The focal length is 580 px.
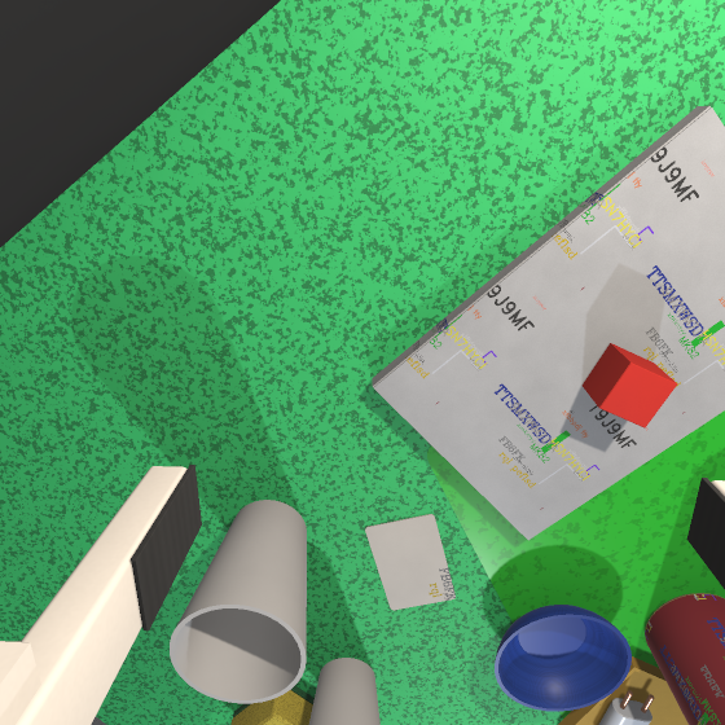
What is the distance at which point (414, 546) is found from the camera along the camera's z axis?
44.7 cm

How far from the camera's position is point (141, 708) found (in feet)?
1.727

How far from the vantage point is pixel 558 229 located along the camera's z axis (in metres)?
0.341

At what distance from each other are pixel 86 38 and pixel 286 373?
0.770ft

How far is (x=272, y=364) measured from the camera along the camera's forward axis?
0.390 m

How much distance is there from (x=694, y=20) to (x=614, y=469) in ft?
0.890

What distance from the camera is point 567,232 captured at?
0.338 meters

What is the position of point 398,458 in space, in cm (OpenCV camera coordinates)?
(2.6, 6.9, 41.7)

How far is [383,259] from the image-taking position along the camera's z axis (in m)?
0.361

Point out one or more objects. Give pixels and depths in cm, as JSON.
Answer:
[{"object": "charger", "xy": [628, 711], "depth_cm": 49.1}, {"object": "cube", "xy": [628, 385], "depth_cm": 33.9}, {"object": "cup", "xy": [246, 638], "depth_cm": 39.1}, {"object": "book", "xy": [562, 323], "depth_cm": 35.9}, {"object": "bowl", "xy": [561, 658], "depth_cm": 48.4}, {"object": "card", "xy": [411, 562], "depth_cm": 45.3}]

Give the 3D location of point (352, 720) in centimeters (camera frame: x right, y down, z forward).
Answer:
(-0.7, 27.1, 43.9)

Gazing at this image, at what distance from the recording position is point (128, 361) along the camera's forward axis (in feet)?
1.286

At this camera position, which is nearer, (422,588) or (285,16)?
(285,16)

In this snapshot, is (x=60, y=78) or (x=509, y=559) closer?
(x=60, y=78)

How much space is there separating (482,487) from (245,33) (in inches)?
12.54

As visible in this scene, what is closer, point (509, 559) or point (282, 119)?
point (282, 119)

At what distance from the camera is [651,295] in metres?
0.351

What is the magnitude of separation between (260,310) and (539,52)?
21.9cm
